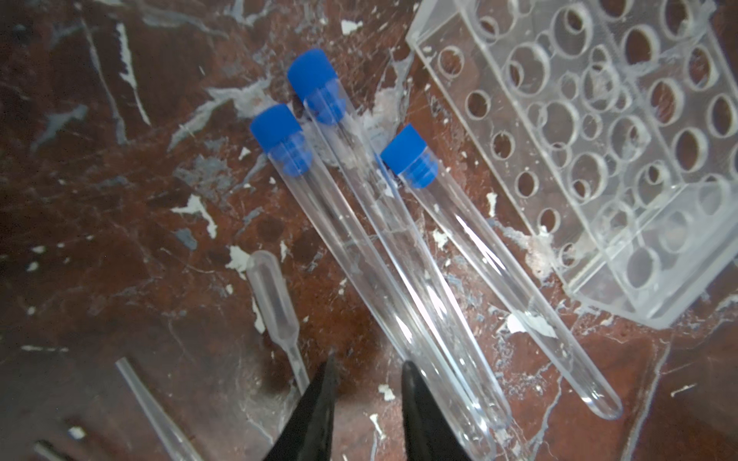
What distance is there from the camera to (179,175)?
0.10m

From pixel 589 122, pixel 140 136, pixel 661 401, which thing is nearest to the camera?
pixel 140 136

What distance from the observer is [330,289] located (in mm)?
107

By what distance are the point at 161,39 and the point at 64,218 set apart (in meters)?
0.07

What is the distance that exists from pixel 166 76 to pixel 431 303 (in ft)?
0.43

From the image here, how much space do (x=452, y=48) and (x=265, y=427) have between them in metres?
0.16

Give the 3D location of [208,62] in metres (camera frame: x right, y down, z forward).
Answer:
(-0.058, -0.057, 0.094)

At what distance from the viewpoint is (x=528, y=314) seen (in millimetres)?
123

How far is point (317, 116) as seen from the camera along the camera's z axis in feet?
0.32

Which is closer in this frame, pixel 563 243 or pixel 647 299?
pixel 647 299

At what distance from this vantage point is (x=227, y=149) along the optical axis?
0.10m

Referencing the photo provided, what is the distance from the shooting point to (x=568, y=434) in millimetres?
132

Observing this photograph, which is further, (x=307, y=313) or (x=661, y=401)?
(x=661, y=401)

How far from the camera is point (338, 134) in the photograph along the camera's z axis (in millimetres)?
103

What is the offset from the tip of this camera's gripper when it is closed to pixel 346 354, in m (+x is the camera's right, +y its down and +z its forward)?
(-0.008, -0.001, 0.016)

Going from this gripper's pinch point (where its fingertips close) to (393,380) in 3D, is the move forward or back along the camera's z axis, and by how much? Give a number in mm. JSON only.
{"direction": "forward", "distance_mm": 20}

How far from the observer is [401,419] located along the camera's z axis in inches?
4.57

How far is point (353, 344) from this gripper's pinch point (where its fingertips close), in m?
0.02

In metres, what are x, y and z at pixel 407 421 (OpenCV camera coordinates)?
(0.013, 0.056, 0.081)

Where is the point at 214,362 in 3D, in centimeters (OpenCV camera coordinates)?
(-6.0, 4.9, 10.2)

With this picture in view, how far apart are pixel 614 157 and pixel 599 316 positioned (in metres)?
0.07

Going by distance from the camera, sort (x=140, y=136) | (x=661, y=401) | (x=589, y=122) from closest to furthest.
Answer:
(x=140, y=136), (x=589, y=122), (x=661, y=401)

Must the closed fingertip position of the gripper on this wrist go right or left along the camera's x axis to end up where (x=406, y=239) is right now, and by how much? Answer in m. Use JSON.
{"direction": "right", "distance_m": 0.018}

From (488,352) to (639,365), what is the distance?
0.294 feet

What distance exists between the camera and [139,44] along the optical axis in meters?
0.09

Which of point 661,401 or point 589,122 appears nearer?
point 589,122

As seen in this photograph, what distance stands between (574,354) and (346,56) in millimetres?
167
